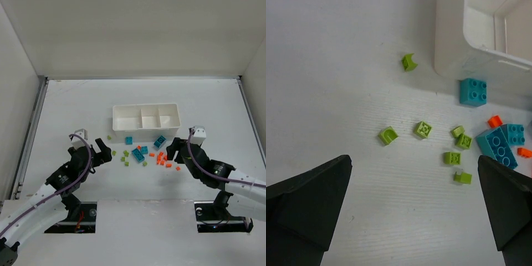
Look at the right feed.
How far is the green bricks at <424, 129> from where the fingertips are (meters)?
about 0.121 meters
